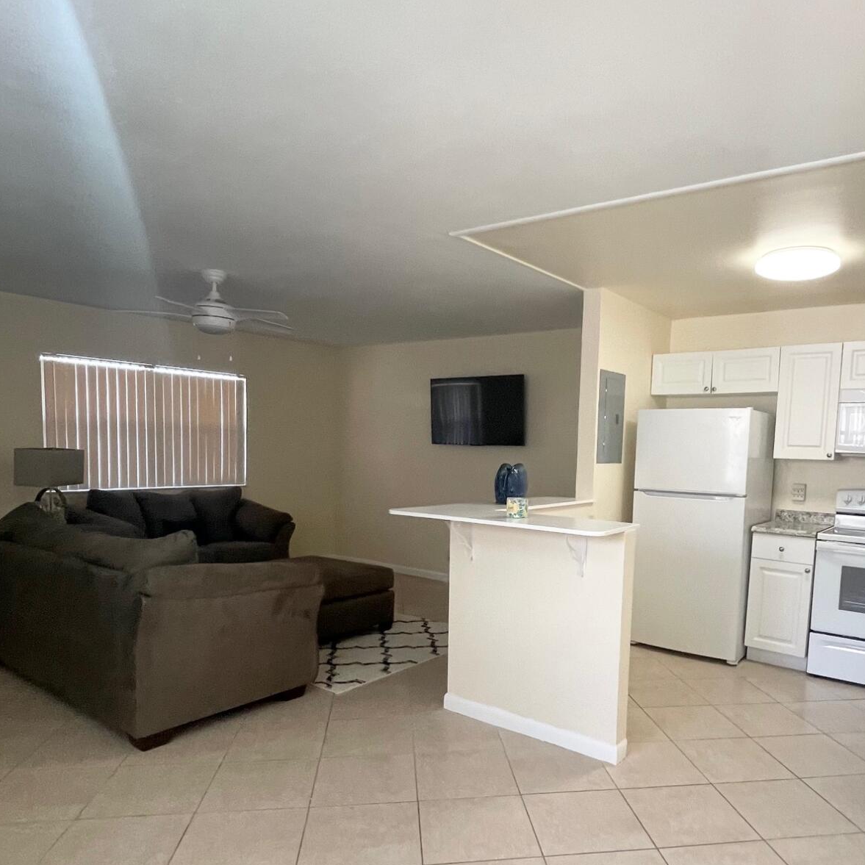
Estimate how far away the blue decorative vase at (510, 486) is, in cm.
348.2
